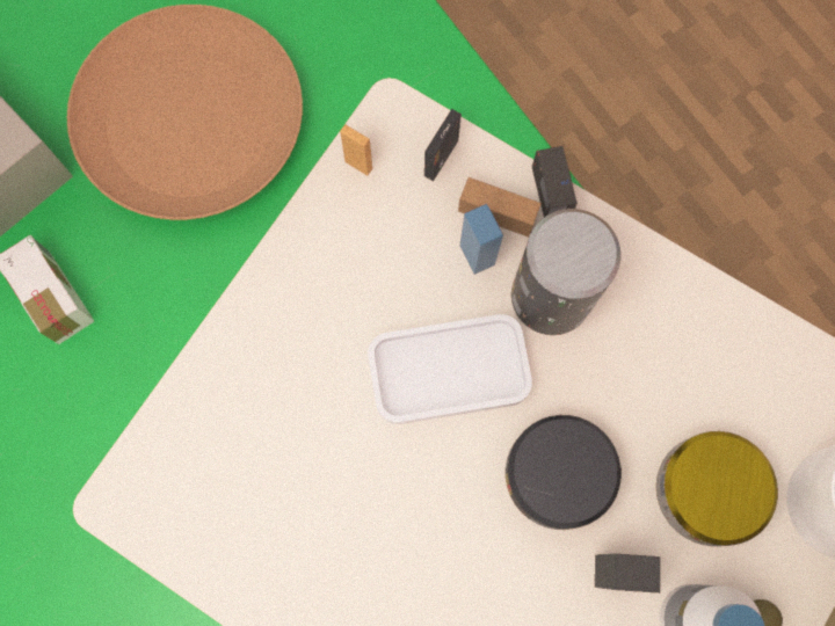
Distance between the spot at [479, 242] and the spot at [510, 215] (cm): 6.8
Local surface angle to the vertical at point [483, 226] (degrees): 90
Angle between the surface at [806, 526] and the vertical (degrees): 1
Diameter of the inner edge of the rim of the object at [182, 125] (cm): 19.0
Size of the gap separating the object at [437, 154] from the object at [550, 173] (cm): 6.5
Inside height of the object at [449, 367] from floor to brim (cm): 1.1
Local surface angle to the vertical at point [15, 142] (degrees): 90
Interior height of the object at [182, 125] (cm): 1.9
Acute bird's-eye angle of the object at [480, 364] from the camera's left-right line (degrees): 9
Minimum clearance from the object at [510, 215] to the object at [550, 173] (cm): 0.5
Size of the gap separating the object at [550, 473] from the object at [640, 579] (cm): 2.3
